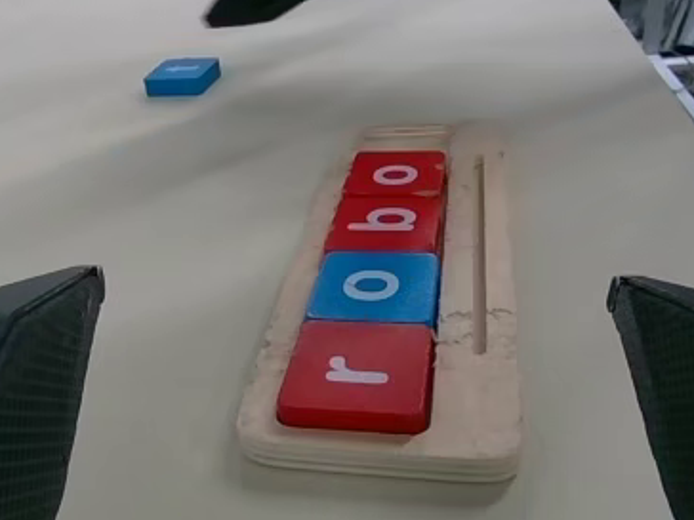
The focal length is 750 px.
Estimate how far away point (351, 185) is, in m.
0.238
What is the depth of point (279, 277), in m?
0.217
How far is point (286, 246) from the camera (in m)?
0.231
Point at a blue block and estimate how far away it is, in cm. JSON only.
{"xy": [361, 284], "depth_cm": 18.8}
